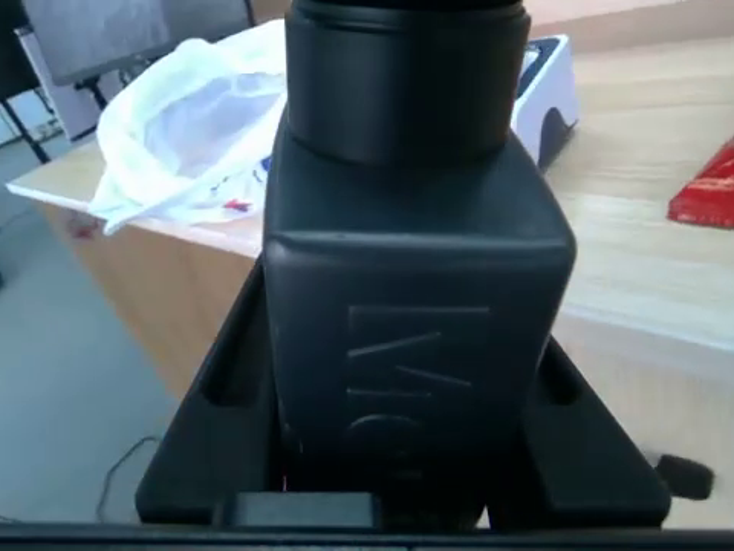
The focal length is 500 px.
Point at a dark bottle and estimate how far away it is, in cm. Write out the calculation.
Location: (419, 238)
Edges: (265, 244), (574, 244)
Span in pixels = 574 − 265 = 309 px
Real span ≈ 3.5 cm
Depth = focal length × real span ÷ span in pixels = 500 × 3.5 ÷ 309 = 5.7 cm
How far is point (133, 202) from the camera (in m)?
0.473
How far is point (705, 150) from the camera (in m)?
0.302
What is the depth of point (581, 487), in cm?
6.7
